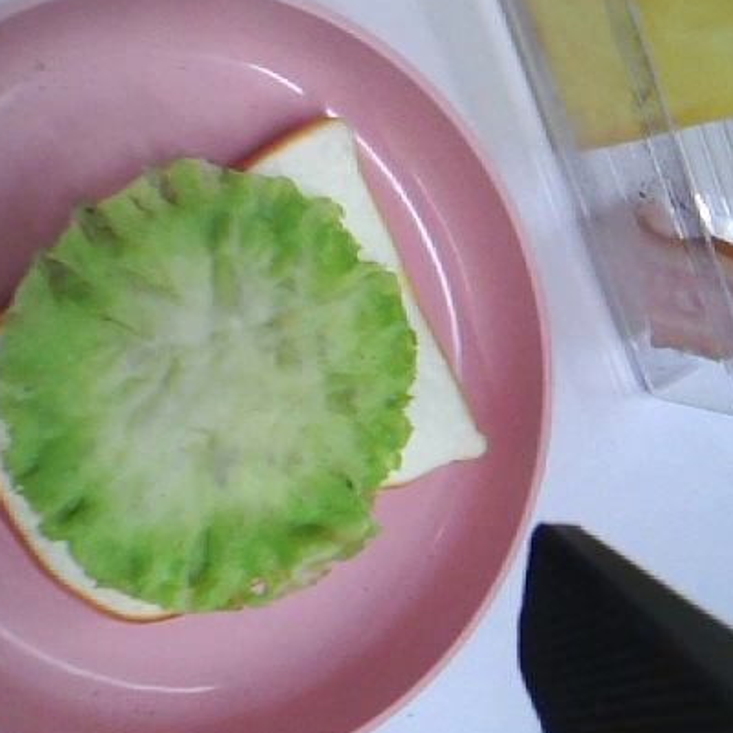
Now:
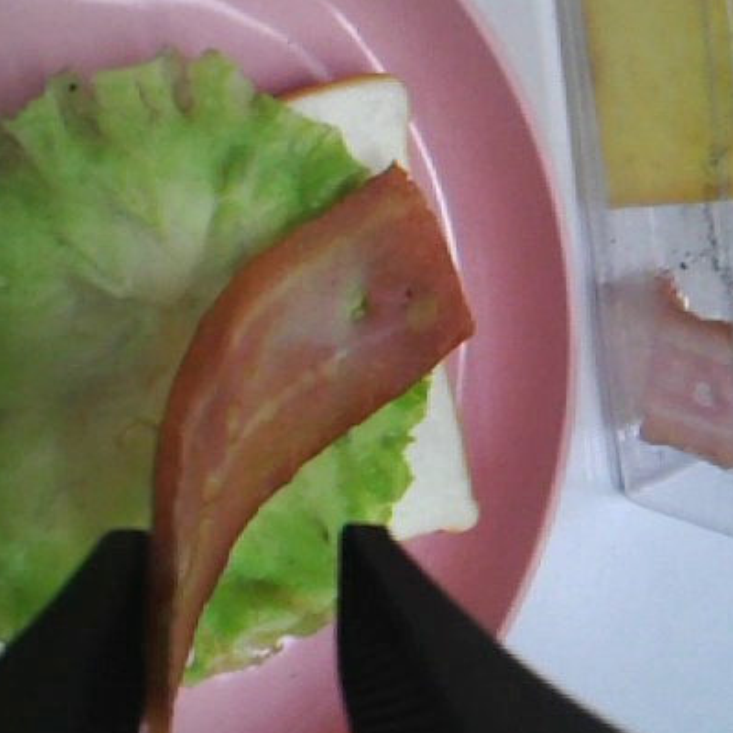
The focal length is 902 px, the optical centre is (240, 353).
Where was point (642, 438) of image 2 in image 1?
[652, 345]
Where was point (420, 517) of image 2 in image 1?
[433, 454]
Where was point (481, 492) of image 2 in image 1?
[488, 424]
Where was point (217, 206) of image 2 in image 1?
[213, 261]
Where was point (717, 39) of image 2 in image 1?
[617, 6]
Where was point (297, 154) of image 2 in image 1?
[267, 206]
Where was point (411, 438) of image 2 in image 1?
[410, 396]
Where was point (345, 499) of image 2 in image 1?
[363, 453]
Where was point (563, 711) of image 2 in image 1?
on the gripper
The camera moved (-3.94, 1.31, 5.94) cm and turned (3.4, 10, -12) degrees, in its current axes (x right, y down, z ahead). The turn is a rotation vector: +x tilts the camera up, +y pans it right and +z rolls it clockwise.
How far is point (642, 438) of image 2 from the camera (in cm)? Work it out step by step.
Same point in image 1: (652, 345)
Lens distortion: small
Corrected for the turn = (652, 345) rotated by (-3.4, -10, 12) degrees = (464, 462)
Disparity in x = 464 − 642 = -178 px
Pixels from centre = 464 − 240 = 224 px
Depth = (focal length × move right − pixels from centre × move ahead) ÷ disparity = (902 × (-3.94) − 224 × 5.94) ÷ (-178) = (-3553.88 − 1330.56) ÷ (-178) = -4884.44 ÷ (-178) = 27.4 cm
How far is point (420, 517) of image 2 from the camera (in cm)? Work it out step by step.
Same point in image 1: (433, 454)
Lens distortion: small
Corrected for the turn = (433, 454) rotated by (-3.4, -10, 12) degrees = (245, 527)
Disparity in x = 245 − 420 = -175 px
Pixels from centre = 245 − 240 = 5 px
Depth = (focal length × move right − pixels from centre × move ahead) ÷ disparity = (902 × (-3.94) − 5 × 5.94) ÷ (-175) = (-3553.88 − 29.7) ÷ (-175) = -3583.58 ÷ (-175) = 20.5 cm
